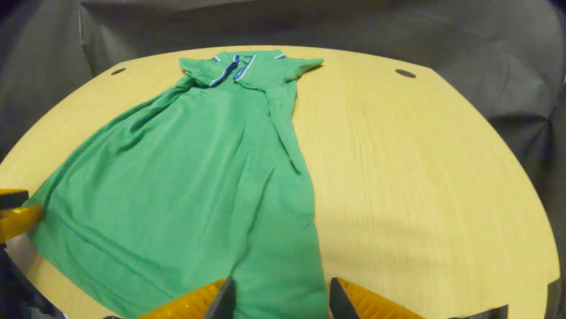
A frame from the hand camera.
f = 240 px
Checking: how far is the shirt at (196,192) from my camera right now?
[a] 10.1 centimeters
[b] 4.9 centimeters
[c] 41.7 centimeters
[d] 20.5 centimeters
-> d
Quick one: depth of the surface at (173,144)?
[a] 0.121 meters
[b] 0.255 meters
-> b
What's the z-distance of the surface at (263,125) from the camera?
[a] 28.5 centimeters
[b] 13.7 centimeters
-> a
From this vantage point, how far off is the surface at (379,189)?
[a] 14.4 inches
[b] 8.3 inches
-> b
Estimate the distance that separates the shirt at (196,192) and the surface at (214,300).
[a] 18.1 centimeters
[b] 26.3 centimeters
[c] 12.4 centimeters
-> c
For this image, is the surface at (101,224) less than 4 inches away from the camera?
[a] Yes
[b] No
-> b
